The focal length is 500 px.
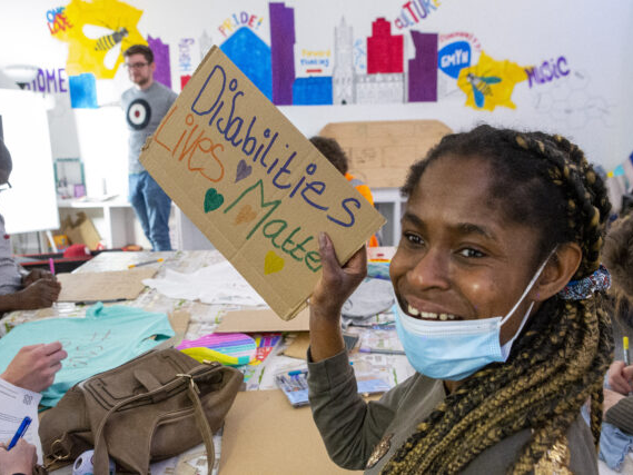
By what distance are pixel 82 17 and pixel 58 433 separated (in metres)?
4.64

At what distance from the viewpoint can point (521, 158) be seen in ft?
2.14

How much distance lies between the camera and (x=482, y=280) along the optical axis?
66 cm

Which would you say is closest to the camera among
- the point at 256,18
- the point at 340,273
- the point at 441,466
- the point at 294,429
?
the point at 441,466

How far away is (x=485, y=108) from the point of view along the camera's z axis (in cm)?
461

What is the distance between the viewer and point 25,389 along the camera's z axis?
1076mm

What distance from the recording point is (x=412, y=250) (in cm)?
75

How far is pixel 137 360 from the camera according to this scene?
1208 millimetres

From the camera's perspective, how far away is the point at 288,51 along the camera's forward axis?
4594 millimetres

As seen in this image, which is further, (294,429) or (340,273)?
(294,429)

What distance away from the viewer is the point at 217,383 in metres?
1.18

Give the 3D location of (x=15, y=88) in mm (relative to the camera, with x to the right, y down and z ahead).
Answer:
(-2876, -1423, 4777)

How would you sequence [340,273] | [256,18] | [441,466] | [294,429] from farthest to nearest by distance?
1. [256,18]
2. [294,429]
3. [340,273]
4. [441,466]

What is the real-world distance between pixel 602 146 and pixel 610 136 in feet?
0.36

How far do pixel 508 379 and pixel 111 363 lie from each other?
1.14 m

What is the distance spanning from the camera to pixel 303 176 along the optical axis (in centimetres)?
85

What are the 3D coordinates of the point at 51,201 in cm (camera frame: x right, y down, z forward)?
(-231, -31, 437)

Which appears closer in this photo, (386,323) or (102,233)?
(386,323)

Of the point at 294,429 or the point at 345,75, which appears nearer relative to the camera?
the point at 294,429

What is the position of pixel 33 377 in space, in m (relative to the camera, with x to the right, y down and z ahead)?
(-0.66, 0.33, 1.17)

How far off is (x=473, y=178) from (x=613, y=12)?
4814mm

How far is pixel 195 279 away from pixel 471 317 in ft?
5.49

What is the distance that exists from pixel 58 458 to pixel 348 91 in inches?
163
